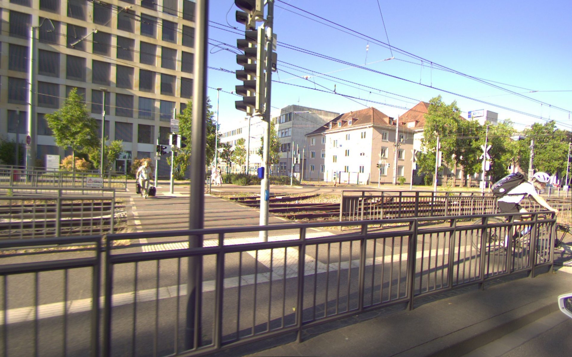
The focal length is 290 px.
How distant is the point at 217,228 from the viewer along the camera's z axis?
262 inches

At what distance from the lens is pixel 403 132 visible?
55.4 meters

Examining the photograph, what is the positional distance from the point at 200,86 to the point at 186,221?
5.85 m

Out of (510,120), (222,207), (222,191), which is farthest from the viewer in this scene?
(510,120)

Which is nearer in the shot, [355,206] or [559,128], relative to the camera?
[355,206]

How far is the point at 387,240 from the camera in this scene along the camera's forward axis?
6.45 m

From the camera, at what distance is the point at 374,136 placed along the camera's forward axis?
169 feet

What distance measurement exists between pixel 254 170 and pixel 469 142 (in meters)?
65.1

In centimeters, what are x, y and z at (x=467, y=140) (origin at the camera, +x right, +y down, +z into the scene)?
(3630, -778, 5948)

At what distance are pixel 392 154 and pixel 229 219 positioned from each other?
44643 mm

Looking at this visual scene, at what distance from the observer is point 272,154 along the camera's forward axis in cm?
3245

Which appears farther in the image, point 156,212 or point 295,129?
point 295,129

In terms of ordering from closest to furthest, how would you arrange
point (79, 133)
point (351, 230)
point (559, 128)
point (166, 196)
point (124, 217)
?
point (351, 230), point (124, 217), point (166, 196), point (79, 133), point (559, 128)

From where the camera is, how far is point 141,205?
10.1m

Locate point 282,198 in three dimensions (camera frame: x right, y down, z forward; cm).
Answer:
(-33, 98, 1635)

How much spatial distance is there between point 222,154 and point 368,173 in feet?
81.9

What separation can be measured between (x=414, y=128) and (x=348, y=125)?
20075mm

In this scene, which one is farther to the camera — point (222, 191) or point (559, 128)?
point (559, 128)

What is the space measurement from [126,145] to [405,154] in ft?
155

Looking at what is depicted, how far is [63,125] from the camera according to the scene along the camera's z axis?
22798 mm

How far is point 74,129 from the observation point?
75.5 ft

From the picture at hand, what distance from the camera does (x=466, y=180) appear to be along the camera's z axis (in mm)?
69961

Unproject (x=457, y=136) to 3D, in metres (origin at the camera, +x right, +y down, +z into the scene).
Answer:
(35.07, -8.74, 60.73)
